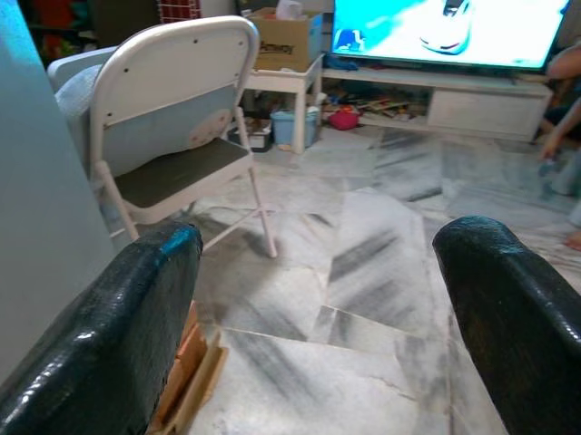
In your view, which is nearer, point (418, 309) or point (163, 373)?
point (163, 373)

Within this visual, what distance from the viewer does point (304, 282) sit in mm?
1146

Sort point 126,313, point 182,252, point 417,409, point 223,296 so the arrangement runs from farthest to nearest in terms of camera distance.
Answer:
point 223,296
point 417,409
point 182,252
point 126,313

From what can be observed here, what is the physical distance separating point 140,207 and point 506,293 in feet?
2.64

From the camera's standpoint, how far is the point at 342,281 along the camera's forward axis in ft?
3.77

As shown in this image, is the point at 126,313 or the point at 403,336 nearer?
the point at 126,313

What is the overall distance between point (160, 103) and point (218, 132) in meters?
0.29

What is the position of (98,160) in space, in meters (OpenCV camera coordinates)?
(-0.382, -0.105, 0.736)

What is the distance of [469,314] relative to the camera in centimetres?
8.6

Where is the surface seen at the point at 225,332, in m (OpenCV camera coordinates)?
(-0.174, 0.319, 0.991)

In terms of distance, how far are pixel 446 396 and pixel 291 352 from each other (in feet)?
1.23

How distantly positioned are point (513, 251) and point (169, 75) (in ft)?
2.46

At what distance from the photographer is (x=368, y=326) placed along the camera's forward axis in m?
1.01

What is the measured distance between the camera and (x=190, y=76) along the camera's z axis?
0.77 meters

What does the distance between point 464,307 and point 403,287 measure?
1105mm

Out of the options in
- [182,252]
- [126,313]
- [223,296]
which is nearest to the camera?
[126,313]

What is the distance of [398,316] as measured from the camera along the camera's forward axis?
104.0cm

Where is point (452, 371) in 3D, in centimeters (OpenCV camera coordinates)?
(40.1, 39.1, 91.2)

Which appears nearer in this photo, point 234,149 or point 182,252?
point 182,252

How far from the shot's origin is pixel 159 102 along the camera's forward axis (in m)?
0.75

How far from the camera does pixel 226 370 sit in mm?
902

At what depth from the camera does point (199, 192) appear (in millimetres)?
897

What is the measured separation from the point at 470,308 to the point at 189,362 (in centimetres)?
86.3
